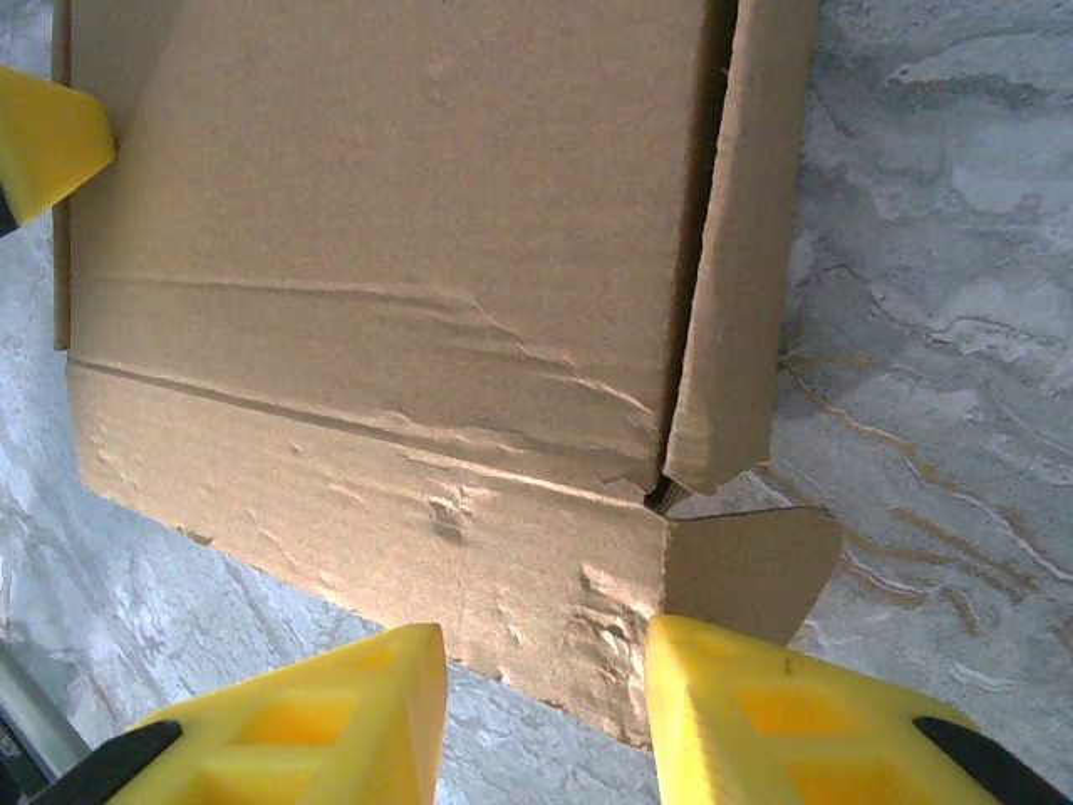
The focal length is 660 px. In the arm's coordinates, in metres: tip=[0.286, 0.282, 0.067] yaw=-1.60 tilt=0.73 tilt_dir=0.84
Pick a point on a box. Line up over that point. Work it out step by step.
Box: at (426, 269)
Where the gripper would land: (577, 633)
Offset right in the picture ≈ -0.028 m
Offset up in the picture ≈ 0.059 m
Picture right, in the arm's axes = (cos(yaw), sin(yaw)) = (cos(-1.60), sin(-1.60)) = (-0.029, -1.000)
Picture up, in the arm's axes = (-sin(yaw), cos(yaw)) = (1.000, -0.029)
Move = offset right × picture right + offset up × picture up = -0.028 × (-0.029, -1.000) + 0.059 × (1.000, -0.029) = (0.060, 0.026) m
Goal = tip + move = (0.286, 0.282) + (0.060, 0.026) = (0.346, 0.308) m
Length of the move = √(0.060² + 0.026²) = 0.065 m
Lined up already (within 0.02 m)? 0.065 ≥ 0.02, so no
